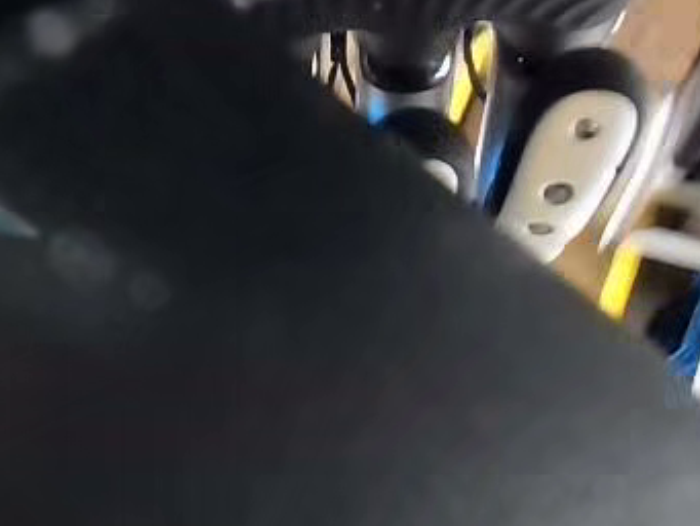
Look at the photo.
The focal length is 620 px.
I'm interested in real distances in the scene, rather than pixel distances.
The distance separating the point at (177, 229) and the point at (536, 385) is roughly 3.0 centimetres.
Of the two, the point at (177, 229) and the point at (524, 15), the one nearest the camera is the point at (177, 229).
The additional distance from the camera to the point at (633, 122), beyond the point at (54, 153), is 4.7 centimetres.
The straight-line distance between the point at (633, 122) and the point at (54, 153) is 8.0 centimetres.
